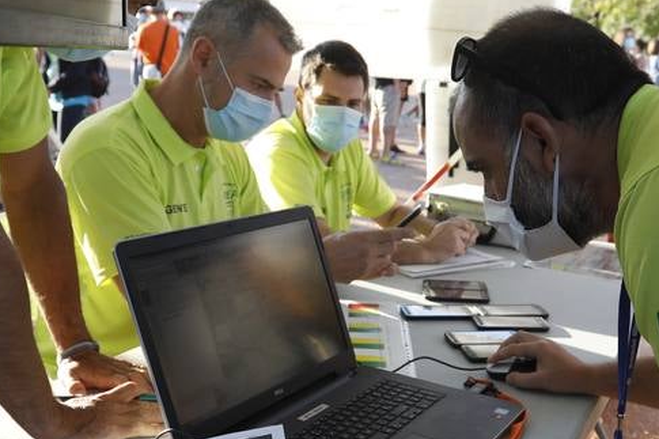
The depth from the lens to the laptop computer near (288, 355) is 125.1cm.
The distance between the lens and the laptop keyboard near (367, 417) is 117.1cm.
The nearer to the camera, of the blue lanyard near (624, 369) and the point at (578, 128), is the point at (578, 128).
